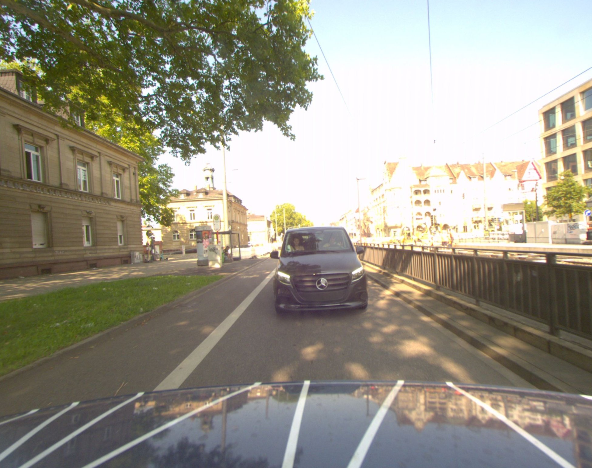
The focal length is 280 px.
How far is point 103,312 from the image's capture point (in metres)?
6.73

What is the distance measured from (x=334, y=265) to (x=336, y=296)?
2.15ft

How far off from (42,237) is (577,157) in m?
55.9

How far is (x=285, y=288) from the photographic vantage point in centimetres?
524

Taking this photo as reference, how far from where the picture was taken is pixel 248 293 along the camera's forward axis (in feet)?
29.7

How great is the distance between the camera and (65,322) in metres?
6.25

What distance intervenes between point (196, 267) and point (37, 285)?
8.19m

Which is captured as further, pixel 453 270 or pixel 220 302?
pixel 220 302

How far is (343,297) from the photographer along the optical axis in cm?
532

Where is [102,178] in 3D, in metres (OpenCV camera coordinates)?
(-14.61, -4.15, 21.81)

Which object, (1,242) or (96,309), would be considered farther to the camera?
(1,242)

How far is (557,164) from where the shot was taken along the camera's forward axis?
1503 inches

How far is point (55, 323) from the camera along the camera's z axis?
241 inches

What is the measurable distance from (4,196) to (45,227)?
9.09ft

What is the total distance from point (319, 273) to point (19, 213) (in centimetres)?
1825

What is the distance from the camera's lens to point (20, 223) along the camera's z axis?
15495 millimetres

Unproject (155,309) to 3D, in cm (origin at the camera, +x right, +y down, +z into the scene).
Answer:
(-346, 188, 700)

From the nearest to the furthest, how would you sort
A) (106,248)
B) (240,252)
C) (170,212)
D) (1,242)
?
(1,242) → (106,248) → (240,252) → (170,212)

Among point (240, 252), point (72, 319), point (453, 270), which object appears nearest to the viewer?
point (453, 270)

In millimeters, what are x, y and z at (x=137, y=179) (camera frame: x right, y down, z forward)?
(-14497, -4995, 26441)

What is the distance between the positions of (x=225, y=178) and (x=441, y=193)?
234 ft

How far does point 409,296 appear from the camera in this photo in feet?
22.0

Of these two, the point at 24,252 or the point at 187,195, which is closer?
the point at 24,252
